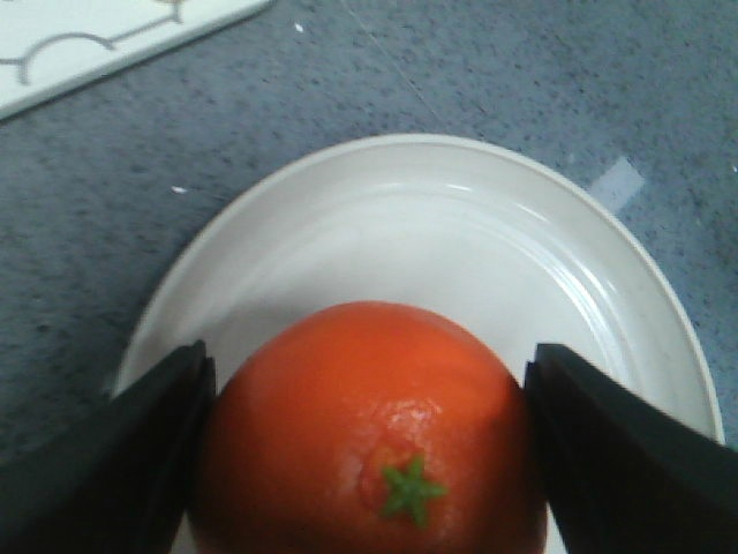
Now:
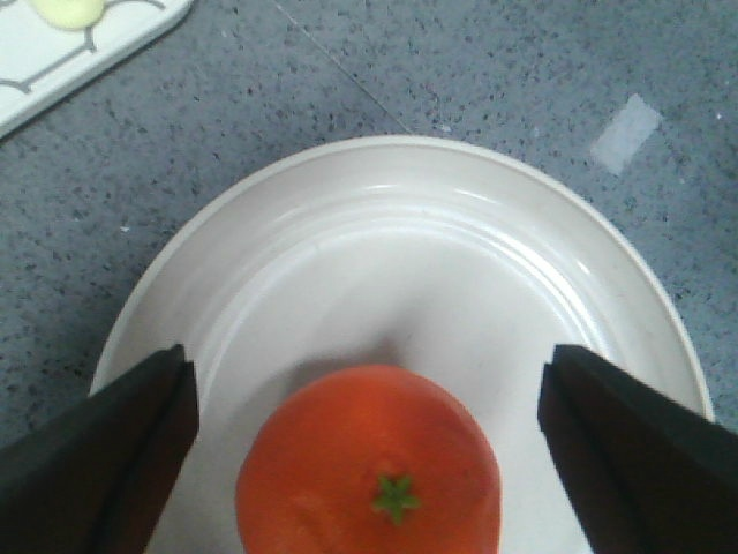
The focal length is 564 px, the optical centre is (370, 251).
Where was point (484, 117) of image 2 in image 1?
[526, 137]
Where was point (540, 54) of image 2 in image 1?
[580, 90]
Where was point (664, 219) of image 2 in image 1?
[681, 254]
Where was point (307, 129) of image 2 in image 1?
[362, 124]
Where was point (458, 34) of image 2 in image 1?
[507, 59]
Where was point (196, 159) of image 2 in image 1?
[257, 135]
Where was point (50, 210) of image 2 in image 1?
[115, 161]
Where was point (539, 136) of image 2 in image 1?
[573, 162]
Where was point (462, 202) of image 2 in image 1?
[502, 210]
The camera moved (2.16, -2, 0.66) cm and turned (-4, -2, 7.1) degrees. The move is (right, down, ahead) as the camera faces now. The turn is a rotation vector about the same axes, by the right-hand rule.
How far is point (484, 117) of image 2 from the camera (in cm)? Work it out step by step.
Match in image 1: (526, 137)
Lens distortion: small
With the camera's turn undone = (526, 137) rotated by (4, 2, -7.1) degrees = (532, 74)
Disparity in x = 532 - 484 = 48 px
Pixels from centre = 532 - 370 = 162 px
Depth = (focal length * move right - pixels from centre * move ahead) / disparity = (564 * 2.16 - 162 * 0.66) / 48 = (1218.24 - 106.92) / 48 = 1111.32 / 48 = 23.2 cm
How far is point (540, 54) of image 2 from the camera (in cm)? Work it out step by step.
Match in image 1: (580, 90)
Lens distortion: small
With the camera's turn undone = (580, 90) rotated by (4, 2, -7.1) degrees = (583, 17)
Disparity in x = 583 - 540 = 43 px
Pixels from centre = 583 - 370 = 213 px
Depth = (focal length * move right - pixels from centre * move ahead) / disparity = (564 * 2.16 - 213 * 0.66) / 43 = (1218.24 - 140.58) / 43 = 1077.66 / 43 = 25.1 cm
